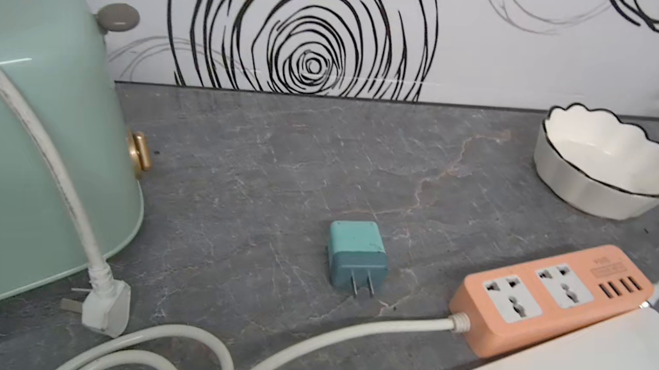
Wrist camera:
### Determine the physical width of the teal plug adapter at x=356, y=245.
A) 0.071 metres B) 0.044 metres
B)

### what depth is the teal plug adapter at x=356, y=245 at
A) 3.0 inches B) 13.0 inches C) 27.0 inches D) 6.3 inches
B)

